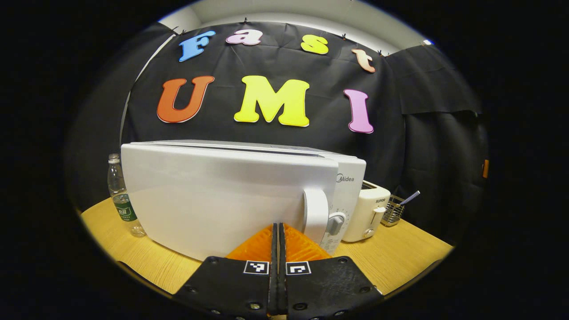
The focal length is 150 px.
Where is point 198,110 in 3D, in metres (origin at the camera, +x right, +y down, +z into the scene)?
(-0.395, -0.273, 0.540)

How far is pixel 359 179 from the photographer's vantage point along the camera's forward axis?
0.178 metres

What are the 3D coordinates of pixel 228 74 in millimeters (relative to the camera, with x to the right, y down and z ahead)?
(-271, -498, 552)

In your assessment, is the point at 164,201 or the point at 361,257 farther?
the point at 361,257

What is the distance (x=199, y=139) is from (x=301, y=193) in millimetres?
590

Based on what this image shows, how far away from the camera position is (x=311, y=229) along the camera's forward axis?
0.403 ft

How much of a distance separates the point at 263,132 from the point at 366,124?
0.545m

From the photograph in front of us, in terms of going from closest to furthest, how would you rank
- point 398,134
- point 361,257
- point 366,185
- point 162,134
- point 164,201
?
point 164,201 < point 361,257 < point 366,185 < point 162,134 < point 398,134

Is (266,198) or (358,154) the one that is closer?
(266,198)

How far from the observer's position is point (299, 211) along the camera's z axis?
0.481 feet

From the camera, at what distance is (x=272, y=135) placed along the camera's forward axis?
63.6 centimetres

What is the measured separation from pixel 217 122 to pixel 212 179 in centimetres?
54.0

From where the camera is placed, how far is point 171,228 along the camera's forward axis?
0.134m

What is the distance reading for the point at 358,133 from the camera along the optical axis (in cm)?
64.9

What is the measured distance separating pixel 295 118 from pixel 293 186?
56.4 centimetres

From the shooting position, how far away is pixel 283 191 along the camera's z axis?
0.466 ft

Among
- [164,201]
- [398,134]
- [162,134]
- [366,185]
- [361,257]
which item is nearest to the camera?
[164,201]

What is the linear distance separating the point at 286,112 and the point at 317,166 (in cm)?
55.9

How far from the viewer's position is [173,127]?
51.3 centimetres

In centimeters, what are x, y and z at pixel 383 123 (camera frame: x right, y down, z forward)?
(58.4, -24.9, 63.9)

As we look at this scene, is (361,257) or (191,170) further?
(361,257)

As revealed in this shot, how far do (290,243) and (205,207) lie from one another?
101 millimetres

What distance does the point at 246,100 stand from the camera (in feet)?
1.938
